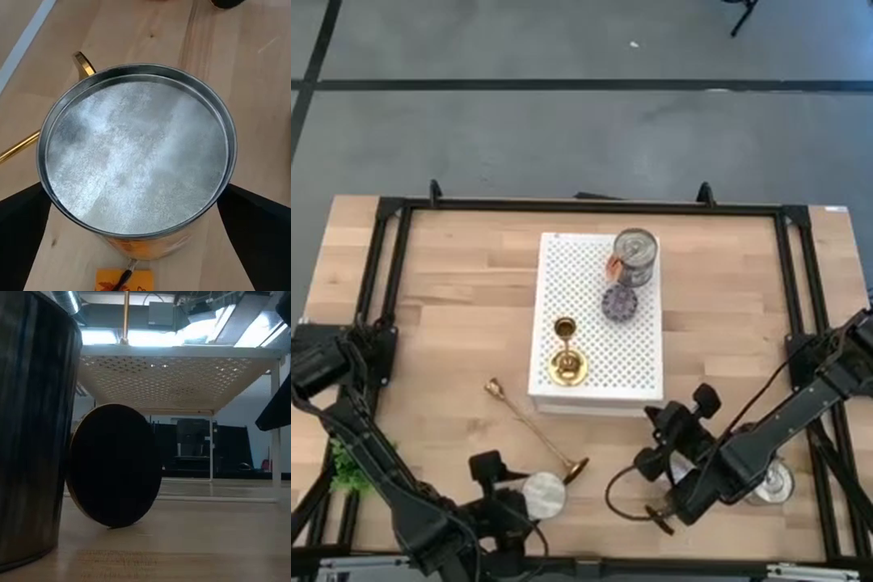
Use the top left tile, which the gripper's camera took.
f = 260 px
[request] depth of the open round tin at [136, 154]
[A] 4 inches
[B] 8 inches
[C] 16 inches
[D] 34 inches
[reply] A
